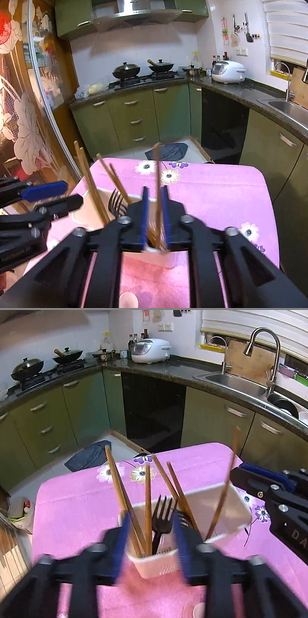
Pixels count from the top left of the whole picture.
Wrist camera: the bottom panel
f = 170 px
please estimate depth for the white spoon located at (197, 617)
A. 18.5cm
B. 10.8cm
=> A.
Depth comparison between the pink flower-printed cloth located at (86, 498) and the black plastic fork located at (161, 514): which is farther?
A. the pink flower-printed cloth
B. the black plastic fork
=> A.
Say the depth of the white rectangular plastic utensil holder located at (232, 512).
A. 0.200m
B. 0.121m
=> A.
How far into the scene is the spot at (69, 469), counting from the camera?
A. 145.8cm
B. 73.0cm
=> A.
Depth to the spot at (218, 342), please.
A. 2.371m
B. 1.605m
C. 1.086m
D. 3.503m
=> C.
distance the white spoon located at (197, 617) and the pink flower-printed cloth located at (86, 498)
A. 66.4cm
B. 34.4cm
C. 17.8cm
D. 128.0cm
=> B.
